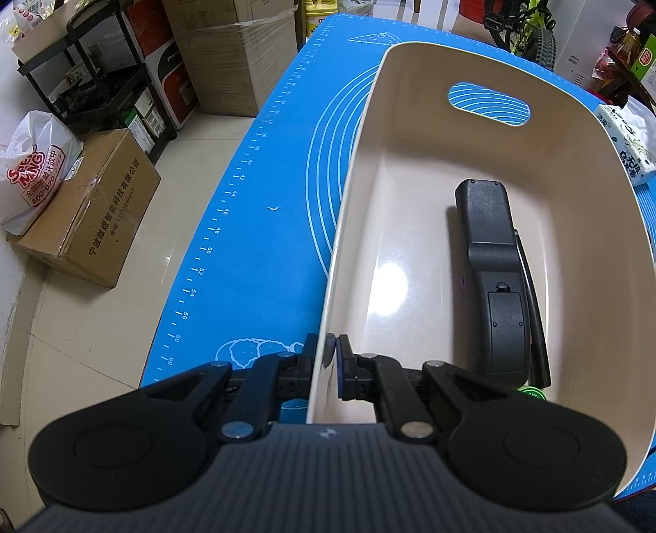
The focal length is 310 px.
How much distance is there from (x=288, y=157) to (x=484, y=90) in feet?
1.003

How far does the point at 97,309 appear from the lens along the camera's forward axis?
2.330ft

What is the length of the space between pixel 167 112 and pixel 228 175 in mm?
864

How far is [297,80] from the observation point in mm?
343

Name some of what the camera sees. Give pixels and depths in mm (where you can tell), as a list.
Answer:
- thin black pen (533, 311): 204 mm
- cream plastic basket (356, 163)
- black remote control (496, 267): 205 mm
- blue mat (254, 197): 271 mm

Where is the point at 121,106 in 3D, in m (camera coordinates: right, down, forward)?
(-0.627, -0.484, 0.666)

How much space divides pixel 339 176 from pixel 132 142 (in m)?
0.749

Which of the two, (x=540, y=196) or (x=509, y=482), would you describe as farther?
(x=540, y=196)

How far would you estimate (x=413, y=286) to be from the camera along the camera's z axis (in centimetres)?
23.9

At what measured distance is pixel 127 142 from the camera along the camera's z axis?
66.3 cm

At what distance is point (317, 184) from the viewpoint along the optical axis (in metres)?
0.275

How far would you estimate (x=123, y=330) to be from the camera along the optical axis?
69.2 centimetres

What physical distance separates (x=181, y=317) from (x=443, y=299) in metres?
0.215

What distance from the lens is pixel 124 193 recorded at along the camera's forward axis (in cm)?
70.2

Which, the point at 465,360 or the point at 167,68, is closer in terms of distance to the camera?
the point at 465,360

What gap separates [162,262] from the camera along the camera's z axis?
765 millimetres

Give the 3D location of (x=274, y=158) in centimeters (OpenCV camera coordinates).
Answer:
(-5.6, -10.9, 28.8)

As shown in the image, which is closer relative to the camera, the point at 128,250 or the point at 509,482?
the point at 509,482
